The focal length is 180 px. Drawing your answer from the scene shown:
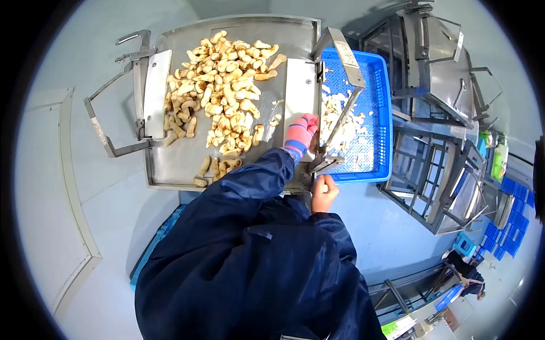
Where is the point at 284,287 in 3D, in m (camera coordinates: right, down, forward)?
(0.003, 0.117, 0.165)

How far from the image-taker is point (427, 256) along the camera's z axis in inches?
72.21

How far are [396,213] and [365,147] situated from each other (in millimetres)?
1215

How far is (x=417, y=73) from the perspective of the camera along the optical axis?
1.659 feet

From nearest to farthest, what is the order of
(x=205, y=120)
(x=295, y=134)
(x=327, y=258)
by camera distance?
(x=327, y=258) < (x=295, y=134) < (x=205, y=120)

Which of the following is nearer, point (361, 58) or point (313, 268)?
point (313, 268)

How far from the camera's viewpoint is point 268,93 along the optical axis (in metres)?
0.472

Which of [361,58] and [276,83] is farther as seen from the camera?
[361,58]

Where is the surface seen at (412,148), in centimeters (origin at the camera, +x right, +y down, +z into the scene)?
(123.8, -30.2, 129.6)

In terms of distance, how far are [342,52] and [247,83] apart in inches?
11.16

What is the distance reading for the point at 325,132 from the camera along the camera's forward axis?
0.719 metres

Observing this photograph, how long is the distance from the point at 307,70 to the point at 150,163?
1.987ft

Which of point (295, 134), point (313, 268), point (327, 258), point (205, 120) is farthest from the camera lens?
point (205, 120)

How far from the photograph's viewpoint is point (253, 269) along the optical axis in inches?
6.74

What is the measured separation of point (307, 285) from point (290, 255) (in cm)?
4.6

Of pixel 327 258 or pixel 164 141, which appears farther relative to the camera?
pixel 164 141

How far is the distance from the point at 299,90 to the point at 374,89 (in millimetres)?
489

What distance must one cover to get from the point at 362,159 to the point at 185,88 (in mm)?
772

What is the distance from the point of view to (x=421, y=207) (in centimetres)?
91.0

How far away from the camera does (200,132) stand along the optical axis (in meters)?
0.485

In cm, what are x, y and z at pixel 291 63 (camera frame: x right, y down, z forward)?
(2.8, -34.4, 43.1)

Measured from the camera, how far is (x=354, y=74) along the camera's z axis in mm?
214

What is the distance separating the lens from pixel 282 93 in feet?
1.531
